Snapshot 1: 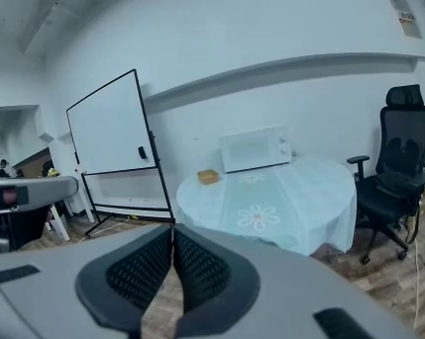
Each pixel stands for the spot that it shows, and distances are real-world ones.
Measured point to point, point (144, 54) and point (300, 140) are 5.3 feet apart.
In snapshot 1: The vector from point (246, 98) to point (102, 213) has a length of 8.6 feet.
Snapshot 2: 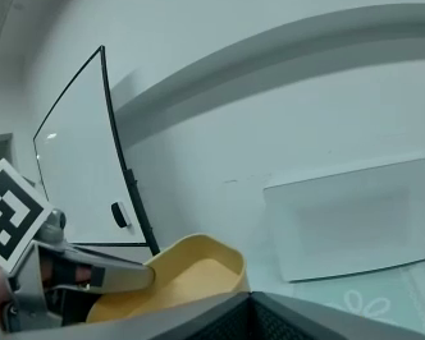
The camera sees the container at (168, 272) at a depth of 0.7 feet.
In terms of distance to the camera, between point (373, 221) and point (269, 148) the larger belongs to point (269, 148).
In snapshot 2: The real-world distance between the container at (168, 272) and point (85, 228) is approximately 3.8 feet.
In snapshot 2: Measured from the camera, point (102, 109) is 2.6 feet away.
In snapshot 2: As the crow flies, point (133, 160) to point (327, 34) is 3.8 feet.
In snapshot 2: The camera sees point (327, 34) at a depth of 1.9 feet.
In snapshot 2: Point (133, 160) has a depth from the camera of 3.9 feet.
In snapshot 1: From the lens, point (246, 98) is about 4.0 feet away.
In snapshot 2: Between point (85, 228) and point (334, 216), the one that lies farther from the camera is point (85, 228).
